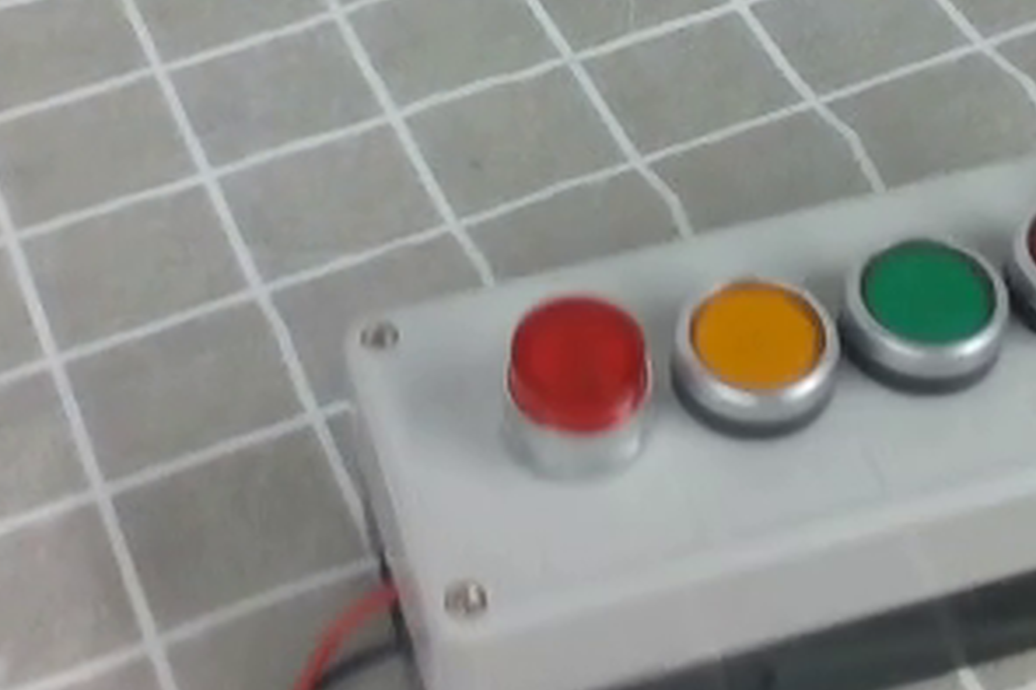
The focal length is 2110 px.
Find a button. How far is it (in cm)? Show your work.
Pixel: (929, 306)
Edges: (845, 315), (1006, 315)
Apparent size = 1006 - 845 = 161 px
True size ≈ 2.8 cm
Distance = focal length * true size / apparent size = 2110 * 2.8 / 161 = 36.7 cm
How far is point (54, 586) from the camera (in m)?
0.437
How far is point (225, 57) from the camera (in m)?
0.543
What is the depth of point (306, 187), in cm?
51.1
